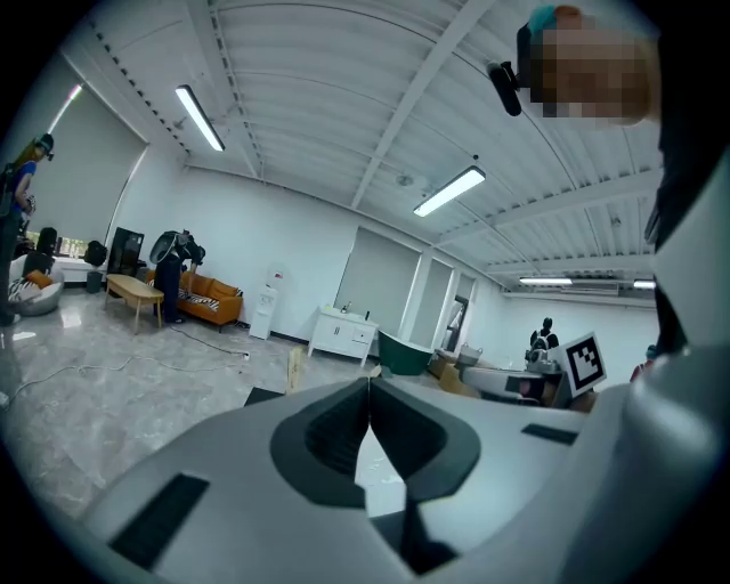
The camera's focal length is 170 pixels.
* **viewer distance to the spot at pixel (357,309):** 3.35 metres
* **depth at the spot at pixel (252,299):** 2.76 metres
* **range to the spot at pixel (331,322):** 2.65 metres
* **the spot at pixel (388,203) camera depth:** 2.80 metres
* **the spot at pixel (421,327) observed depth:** 3.74 metres
